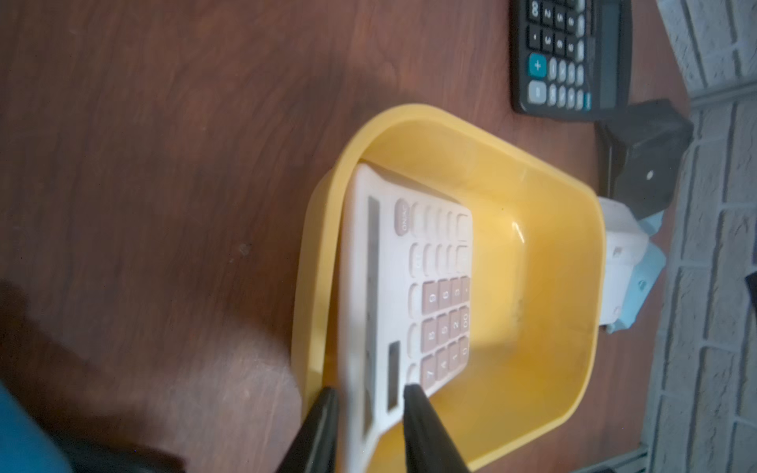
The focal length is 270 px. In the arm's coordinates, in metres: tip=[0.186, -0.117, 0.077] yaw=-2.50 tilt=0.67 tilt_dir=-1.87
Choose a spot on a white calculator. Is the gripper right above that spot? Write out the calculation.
White calculator: at (406, 230)
Going straight down, the gripper lands at: (369, 390)
Gap right in the image: about 0.027 m
Gap up in the image: about 0.053 m
Image right, in the arm's axes = (cos(yaw), sin(yaw)) = (cos(-2.50), sin(-2.50)) = (-0.801, -0.598)
Image up, in the arm's axes = (-sin(yaw), cos(yaw)) = (0.598, -0.801)
Move = gap right * image right + gap up * image up = 0.027 * (-0.801, -0.598) + 0.053 * (0.598, -0.801) = (0.010, -0.059) m
Target = tip + move = (0.186, -0.117) + (0.010, -0.059) = (0.196, -0.176) m
Length of the move = sqrt(0.010^2 + (-0.059)^2) = 0.060 m
Lined up (within 0.02 m)? 0.060 >= 0.02, so no
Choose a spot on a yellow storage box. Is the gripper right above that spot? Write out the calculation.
Yellow storage box: at (516, 393)
Going straight down, the gripper lands at: (369, 390)
Gap right in the image: about 0.148 m
Gap up in the image: about -0.067 m
Image right, in the arm's axes = (cos(yaw), sin(yaw)) = (cos(-2.50), sin(-2.50)) = (-0.801, -0.598)
Image up, in the arm's axes = (-sin(yaw), cos(yaw)) = (0.598, -0.801)
Move = gap right * image right + gap up * image up = 0.148 * (-0.801, -0.598) + (-0.067) * (0.598, -0.801) = (-0.159, -0.035) m
Target = tip + move = (0.186, -0.117) + (-0.159, -0.035) = (0.027, -0.152) m
Length of the move = sqrt((-0.159)^2 + (-0.035)^2) = 0.163 m
Lined up (within 0.02 m)? 0.163 >= 0.02, so no
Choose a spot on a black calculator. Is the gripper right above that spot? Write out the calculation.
Black calculator: at (571, 36)
Going straight down, the gripper lands at: (369, 390)
Gap right in the image: about 0.250 m
Gap up in the image: about 0.216 m
Image right, in the arm's axes = (cos(yaw), sin(yaw)) = (cos(-2.50), sin(-2.50)) = (-0.801, -0.598)
Image up, in the arm's axes = (-sin(yaw), cos(yaw)) = (0.598, -0.801)
Move = gap right * image right + gap up * image up = 0.250 * (-0.801, -0.598) + 0.216 * (0.598, -0.801) = (-0.071, -0.323) m
Target = tip + move = (0.186, -0.117) + (-0.071, -0.323) = (0.115, -0.440) m
Length of the move = sqrt((-0.071)^2 + (-0.323)^2) = 0.331 m
Lined up (within 0.02 m)? 0.331 >= 0.02, so no
